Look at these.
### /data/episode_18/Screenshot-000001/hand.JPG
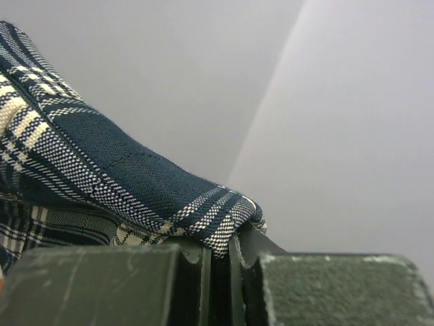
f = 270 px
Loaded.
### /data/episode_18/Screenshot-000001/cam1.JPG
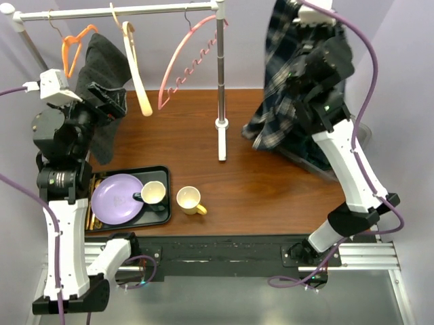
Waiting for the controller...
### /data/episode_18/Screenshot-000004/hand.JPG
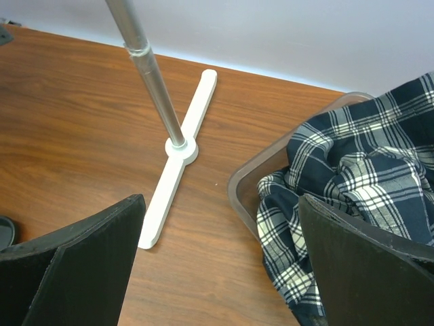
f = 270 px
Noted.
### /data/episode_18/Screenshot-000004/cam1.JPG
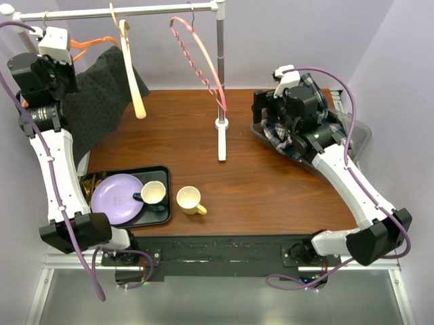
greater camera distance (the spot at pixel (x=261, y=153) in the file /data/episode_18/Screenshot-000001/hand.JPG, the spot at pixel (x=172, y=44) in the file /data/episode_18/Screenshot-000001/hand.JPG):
The spot at pixel (x=261, y=153) in the file /data/episode_18/Screenshot-000001/hand.JPG
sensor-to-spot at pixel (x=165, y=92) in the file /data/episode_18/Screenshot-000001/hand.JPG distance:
53 centimetres
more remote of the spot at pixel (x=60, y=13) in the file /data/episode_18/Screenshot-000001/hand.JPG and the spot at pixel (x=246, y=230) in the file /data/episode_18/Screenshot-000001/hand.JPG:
The spot at pixel (x=60, y=13) in the file /data/episode_18/Screenshot-000001/hand.JPG
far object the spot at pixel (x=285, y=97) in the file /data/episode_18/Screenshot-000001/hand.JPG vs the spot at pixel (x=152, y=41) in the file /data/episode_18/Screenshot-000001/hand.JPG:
The spot at pixel (x=285, y=97) in the file /data/episode_18/Screenshot-000001/hand.JPG
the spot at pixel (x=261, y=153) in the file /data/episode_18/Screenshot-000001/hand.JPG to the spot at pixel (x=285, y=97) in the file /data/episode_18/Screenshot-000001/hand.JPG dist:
15 centimetres
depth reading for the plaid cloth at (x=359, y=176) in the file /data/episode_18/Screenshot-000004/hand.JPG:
28 centimetres
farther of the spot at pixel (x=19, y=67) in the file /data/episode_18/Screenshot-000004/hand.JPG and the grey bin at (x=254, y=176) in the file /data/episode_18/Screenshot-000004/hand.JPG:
The spot at pixel (x=19, y=67) in the file /data/episode_18/Screenshot-000004/hand.JPG
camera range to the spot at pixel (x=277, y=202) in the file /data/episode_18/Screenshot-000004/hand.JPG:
33 centimetres
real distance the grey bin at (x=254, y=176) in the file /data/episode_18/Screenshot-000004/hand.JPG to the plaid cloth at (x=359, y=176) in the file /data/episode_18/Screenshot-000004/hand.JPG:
16 centimetres
